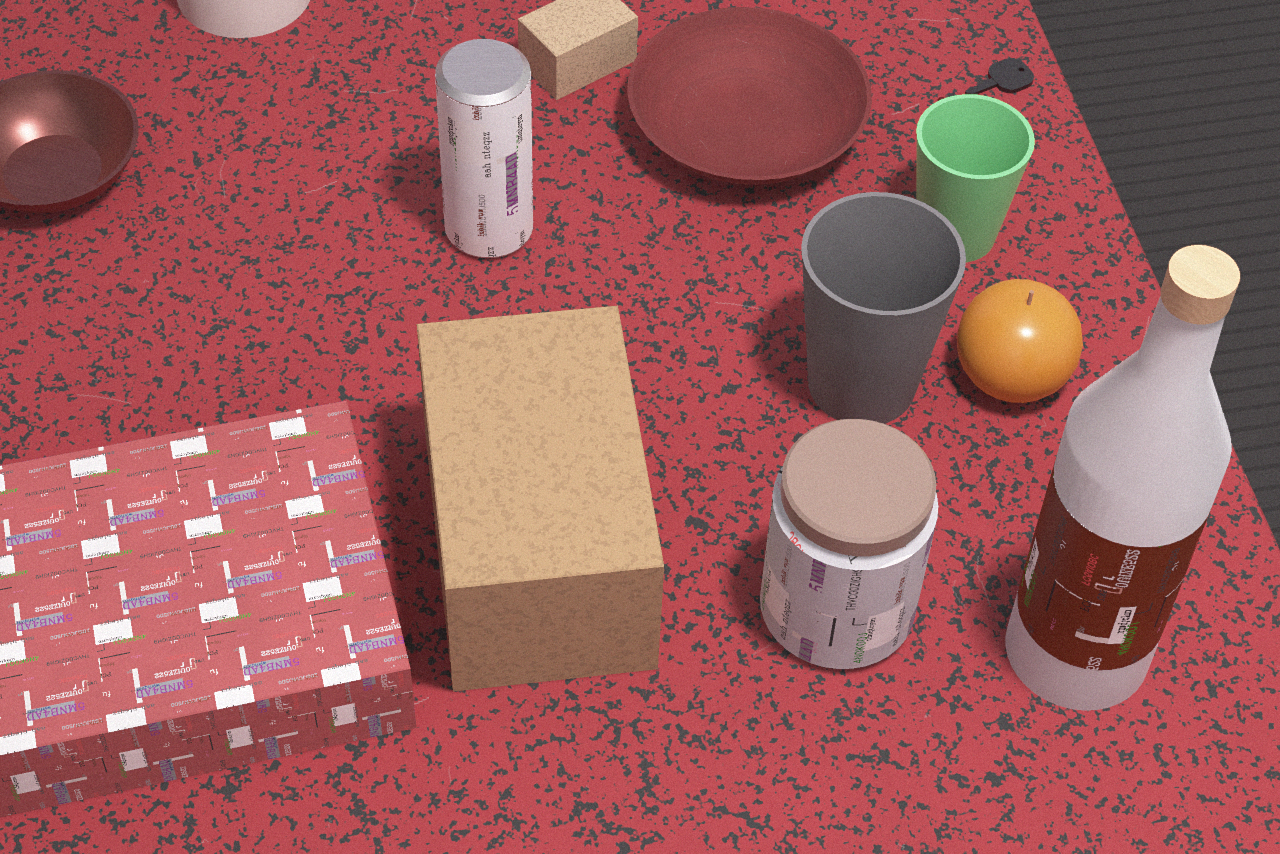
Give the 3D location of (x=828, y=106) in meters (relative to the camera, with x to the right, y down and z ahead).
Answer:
(0.118, -0.201, 1.429)

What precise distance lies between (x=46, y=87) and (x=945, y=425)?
0.59 meters

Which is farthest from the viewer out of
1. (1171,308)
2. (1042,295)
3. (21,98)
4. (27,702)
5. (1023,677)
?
(21,98)

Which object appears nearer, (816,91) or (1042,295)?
(1042,295)

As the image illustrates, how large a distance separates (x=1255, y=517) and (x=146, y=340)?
24.97 inches

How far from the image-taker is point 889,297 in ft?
4.25

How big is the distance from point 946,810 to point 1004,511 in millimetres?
190

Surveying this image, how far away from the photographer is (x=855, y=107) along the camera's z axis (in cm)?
140.9

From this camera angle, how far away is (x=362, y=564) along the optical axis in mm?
1154

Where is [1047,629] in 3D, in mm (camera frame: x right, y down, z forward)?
(204, 101, 1144)

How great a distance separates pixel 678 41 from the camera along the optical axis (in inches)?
56.67

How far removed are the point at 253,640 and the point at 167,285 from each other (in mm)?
299

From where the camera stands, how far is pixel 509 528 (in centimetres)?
112.4

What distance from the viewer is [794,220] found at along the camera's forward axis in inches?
54.54

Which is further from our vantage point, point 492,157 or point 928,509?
point 492,157

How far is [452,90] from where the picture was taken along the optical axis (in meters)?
1.26

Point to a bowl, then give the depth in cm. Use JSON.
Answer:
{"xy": [61, 139], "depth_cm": 140.5}

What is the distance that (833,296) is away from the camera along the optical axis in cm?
120.0
